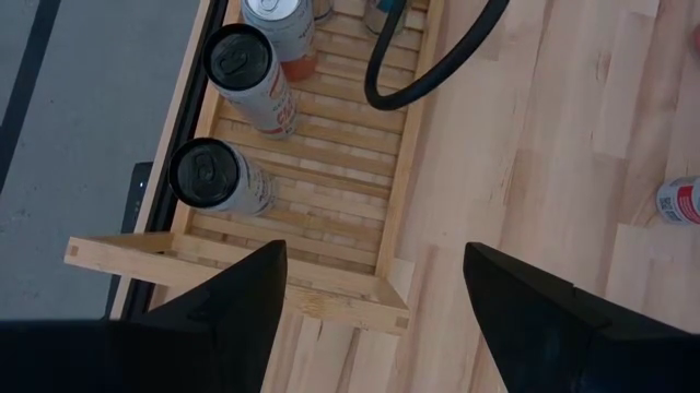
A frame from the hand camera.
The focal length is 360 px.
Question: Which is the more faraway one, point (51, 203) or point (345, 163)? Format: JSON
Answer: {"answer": "point (51, 203)"}

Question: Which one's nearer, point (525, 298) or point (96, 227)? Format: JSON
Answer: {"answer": "point (525, 298)"}

